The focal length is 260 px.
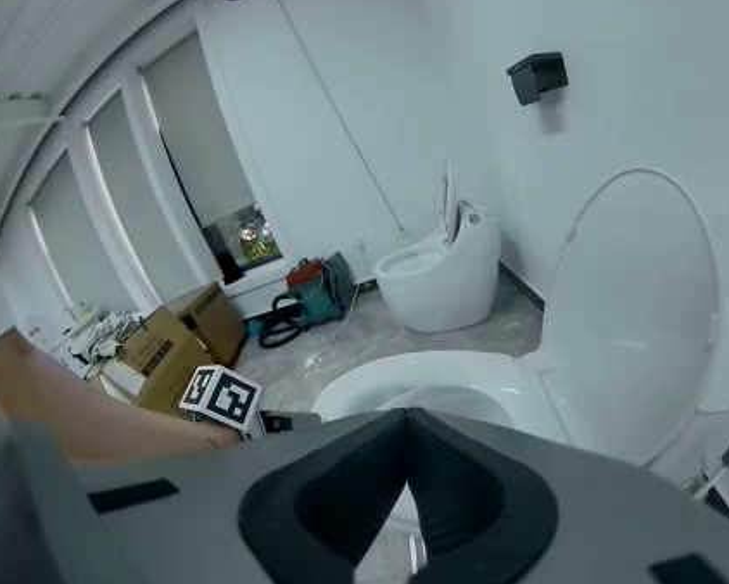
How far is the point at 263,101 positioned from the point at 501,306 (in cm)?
206.2

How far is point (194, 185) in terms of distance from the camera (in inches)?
78.70

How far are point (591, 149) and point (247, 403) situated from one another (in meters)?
0.971

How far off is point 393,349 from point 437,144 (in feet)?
4.492

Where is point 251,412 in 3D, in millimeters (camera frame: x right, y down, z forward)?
(-149, 155, 318)

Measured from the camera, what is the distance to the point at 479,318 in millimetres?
1254

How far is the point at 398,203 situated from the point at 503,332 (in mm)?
1139

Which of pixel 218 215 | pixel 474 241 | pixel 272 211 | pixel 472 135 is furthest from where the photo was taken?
pixel 218 215

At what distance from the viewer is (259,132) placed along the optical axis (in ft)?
5.345

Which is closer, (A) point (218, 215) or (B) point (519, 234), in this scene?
(B) point (519, 234)

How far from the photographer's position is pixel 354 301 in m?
2.044

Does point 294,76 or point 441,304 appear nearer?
point 441,304

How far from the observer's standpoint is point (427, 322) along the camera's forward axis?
1314 mm

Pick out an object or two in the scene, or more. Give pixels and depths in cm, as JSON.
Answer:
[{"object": "lid", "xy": [638, 306], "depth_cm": 24.2}]

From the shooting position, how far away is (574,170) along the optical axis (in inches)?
24.10

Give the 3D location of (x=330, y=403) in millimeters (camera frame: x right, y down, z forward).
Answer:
(-66, 210, 478)

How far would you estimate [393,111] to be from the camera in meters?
1.499

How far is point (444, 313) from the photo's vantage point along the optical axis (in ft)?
4.068
